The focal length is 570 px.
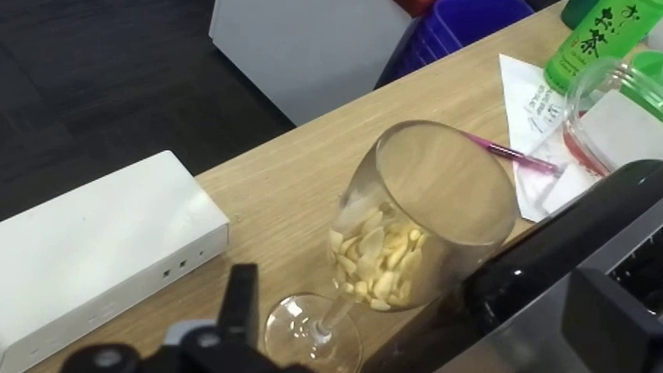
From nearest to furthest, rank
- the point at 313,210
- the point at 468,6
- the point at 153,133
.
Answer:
the point at 313,210, the point at 468,6, the point at 153,133

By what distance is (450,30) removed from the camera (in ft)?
4.47

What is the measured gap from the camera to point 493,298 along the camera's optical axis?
297 millimetres

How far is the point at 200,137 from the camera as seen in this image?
1.67 meters

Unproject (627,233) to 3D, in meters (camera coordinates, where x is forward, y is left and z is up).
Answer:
(0.349, -0.179, -0.029)

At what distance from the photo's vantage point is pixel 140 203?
0.38 meters

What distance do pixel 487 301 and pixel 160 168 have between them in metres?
0.24

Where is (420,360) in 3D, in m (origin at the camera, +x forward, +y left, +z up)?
(0.333, -0.053, -0.104)

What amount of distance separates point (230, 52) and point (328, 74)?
0.41 metres

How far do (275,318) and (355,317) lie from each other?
0.229 ft

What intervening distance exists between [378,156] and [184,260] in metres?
0.18

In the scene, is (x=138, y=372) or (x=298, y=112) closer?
(x=138, y=372)

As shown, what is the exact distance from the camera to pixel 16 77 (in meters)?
1.57

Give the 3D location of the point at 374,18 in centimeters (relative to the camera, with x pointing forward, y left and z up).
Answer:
(142.9, -10.5, 41.6)

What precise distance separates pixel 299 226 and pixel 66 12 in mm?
1621

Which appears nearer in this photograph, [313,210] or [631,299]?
[631,299]

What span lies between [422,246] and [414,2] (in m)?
1.17

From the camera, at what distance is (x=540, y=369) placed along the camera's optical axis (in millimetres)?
276

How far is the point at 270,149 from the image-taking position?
535mm

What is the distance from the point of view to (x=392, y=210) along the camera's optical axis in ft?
0.88

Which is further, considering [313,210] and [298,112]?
[298,112]

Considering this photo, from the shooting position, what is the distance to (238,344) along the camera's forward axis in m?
0.11

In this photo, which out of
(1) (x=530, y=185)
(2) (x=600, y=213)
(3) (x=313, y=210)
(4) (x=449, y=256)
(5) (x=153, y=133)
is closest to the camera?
(4) (x=449, y=256)
